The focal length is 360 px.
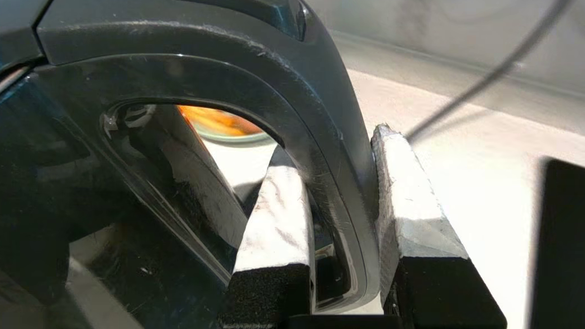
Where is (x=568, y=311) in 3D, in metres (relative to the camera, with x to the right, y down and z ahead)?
(0.260, 0.138, 0.328)

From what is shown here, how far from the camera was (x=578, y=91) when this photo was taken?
0.404m

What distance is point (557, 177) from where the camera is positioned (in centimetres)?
40.8

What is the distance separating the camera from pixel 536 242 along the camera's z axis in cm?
36.9

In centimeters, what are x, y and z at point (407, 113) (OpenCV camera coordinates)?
(15.3, -6.8, 47.4)

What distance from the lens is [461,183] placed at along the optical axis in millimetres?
418

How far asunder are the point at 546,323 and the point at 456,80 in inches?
11.36

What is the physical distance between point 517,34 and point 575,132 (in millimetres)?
150

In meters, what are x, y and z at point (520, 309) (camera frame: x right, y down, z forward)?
(0.217, 0.138, 0.334)

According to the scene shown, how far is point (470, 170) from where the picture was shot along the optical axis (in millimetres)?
427

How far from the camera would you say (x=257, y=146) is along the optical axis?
17.85 inches

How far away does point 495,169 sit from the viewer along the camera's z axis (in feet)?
1.392

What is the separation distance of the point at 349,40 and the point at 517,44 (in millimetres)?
200

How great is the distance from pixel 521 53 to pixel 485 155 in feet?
0.406

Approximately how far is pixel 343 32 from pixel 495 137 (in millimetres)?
238

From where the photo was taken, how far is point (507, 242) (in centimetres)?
37.2

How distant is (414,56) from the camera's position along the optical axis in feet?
1.518

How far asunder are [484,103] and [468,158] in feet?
0.262
